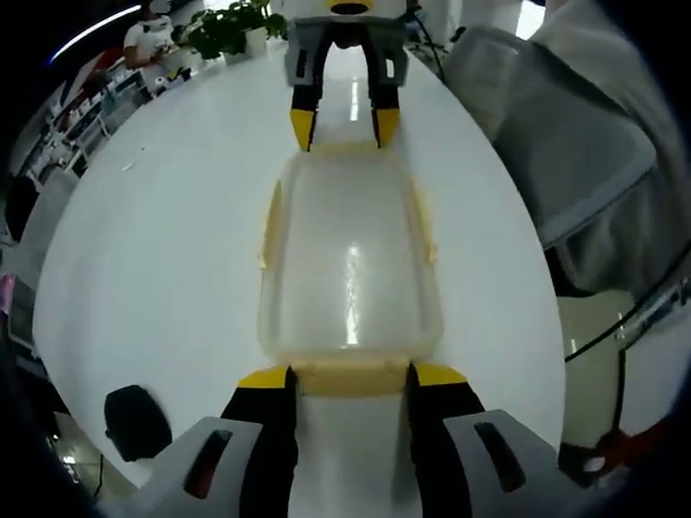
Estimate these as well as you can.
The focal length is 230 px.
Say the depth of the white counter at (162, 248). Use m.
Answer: Around 0.165 metres.
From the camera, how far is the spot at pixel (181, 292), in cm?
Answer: Its depth is about 14.7 centimetres.
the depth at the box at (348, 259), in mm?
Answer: Approximately 155 millimetres.
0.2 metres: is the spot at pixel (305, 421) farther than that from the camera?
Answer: nope
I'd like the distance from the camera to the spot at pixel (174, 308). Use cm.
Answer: Its depth is about 14.1 centimetres.
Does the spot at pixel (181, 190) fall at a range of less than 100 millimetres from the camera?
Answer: nope
